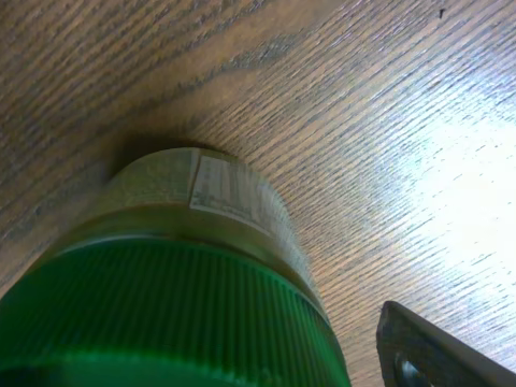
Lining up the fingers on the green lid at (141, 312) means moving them 10 millimeters to the left and 37 millimeters up.
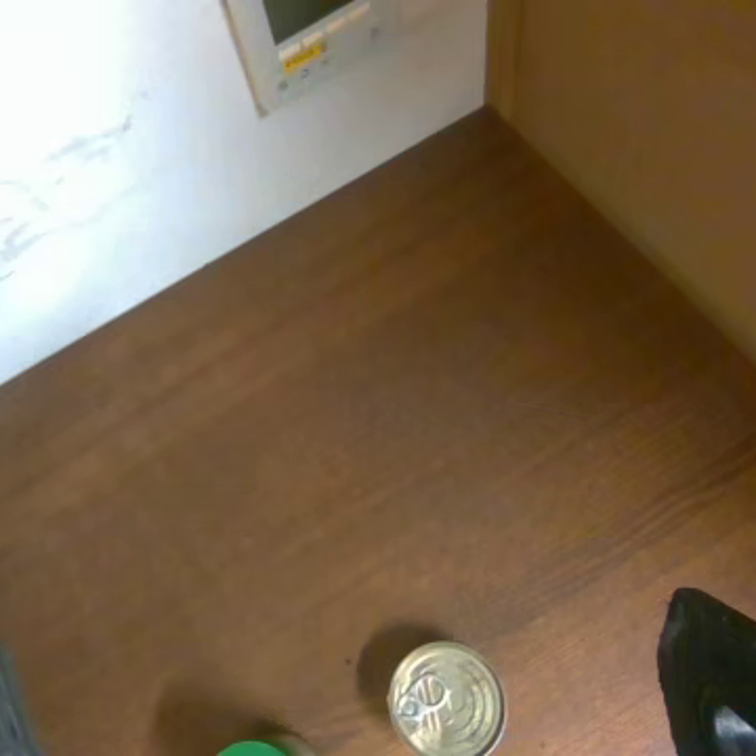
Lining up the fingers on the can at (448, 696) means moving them 87 millimeters to the right and 303 millimeters down.
